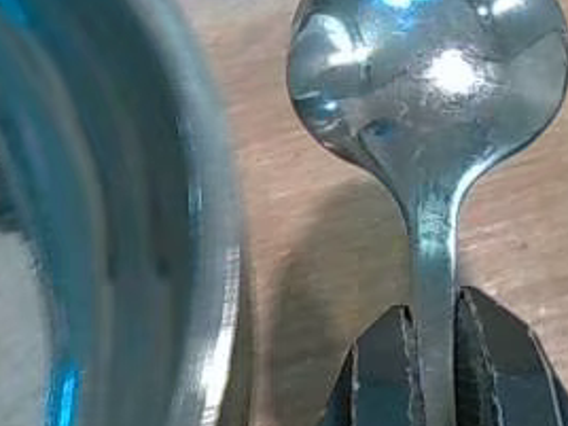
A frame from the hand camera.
<question>Q: distance between pixel <533, 113> and the metal spoon at <427, 68>? Report lengths in millimetres.</question>
<answer>17 millimeters.</answer>
<question>what depth is the metal spoon at <427, 68> at
Report lengths in millimetres.</question>
<answer>125 millimeters.</answer>
<question>Would pixel <412, 410> be more than 50 millimeters from the camera in this shot?</question>
<answer>Yep.</answer>
<question>Determine the distance from pixel <469, 30> to pixel <405, 369>. Report lengths in millimetres.</question>
<answer>60 millimeters.</answer>
